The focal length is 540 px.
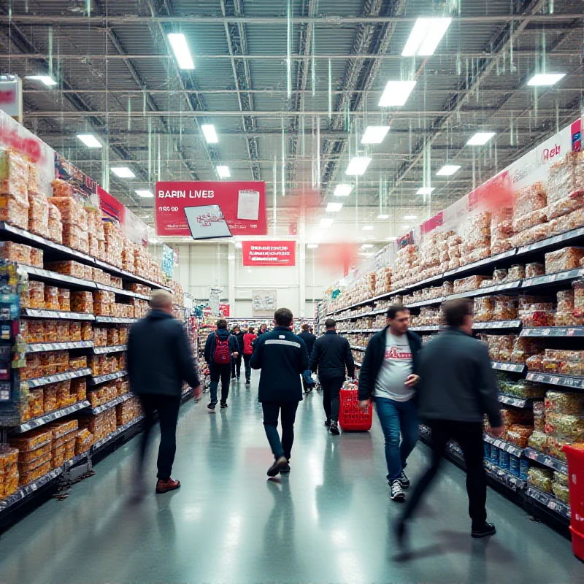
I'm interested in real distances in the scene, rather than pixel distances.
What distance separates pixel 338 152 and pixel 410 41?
934 cm

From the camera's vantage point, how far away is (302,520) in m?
3.80

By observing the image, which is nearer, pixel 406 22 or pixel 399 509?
pixel 399 509

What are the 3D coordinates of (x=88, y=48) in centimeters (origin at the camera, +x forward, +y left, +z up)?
(1062, 400, 480)

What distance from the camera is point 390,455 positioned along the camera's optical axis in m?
4.29

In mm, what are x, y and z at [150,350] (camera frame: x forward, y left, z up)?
(4289, 1123, -467)

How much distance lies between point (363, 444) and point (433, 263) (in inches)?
93.8

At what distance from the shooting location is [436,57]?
11.0 meters

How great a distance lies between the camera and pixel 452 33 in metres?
10.2

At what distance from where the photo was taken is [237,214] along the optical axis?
984 centimetres

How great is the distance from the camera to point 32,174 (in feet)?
14.6

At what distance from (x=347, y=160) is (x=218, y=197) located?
9.10 meters

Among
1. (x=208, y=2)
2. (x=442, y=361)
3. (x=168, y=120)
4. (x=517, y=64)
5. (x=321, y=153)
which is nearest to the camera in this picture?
(x=442, y=361)

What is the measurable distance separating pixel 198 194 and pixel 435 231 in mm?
4427

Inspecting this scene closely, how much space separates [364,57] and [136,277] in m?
6.45

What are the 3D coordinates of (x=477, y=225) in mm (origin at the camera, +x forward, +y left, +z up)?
(5238, -1804, 642)

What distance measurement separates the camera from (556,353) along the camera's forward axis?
3770mm

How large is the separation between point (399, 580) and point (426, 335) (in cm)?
468

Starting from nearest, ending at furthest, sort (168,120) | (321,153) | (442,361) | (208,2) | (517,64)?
(442,361), (208,2), (517,64), (168,120), (321,153)

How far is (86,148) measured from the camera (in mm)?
16422

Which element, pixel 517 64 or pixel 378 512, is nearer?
pixel 378 512

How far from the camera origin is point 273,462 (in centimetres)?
554

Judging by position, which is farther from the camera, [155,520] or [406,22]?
[406,22]
